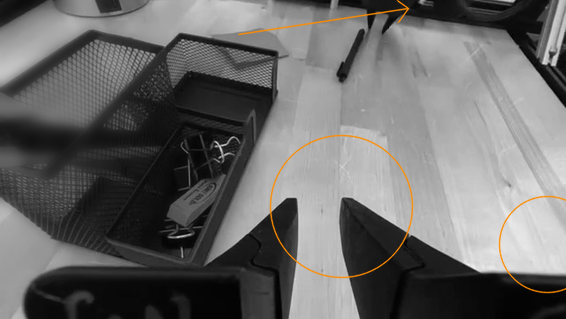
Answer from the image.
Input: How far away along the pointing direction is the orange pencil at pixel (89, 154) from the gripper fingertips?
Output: about 3.3 centimeters
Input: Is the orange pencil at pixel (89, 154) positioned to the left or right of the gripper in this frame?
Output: left
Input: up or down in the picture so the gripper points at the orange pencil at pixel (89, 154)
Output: up
